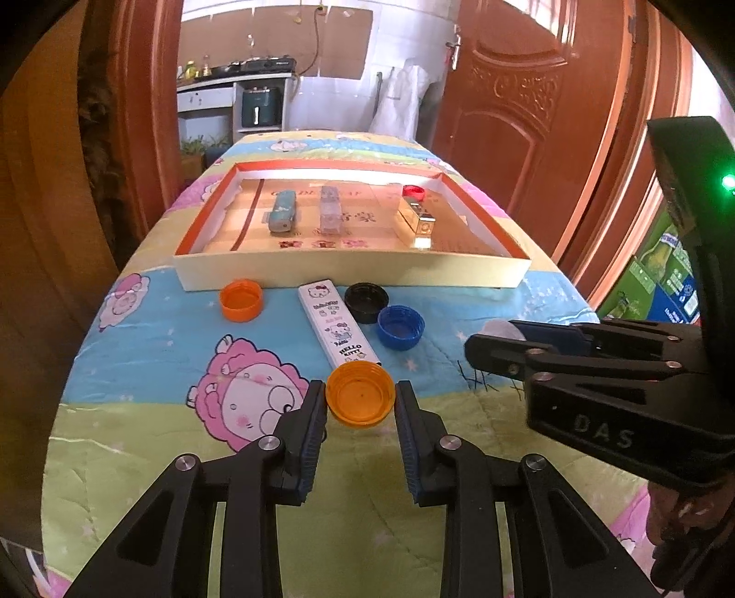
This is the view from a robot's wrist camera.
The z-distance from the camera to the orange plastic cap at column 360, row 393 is 121mm.
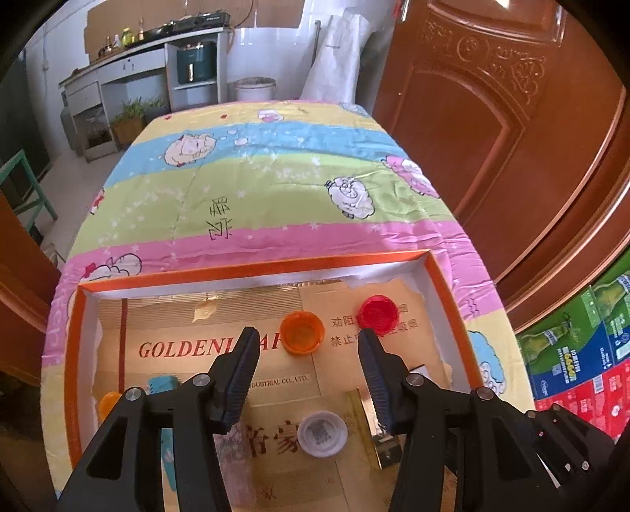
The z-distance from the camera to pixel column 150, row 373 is 135mm.
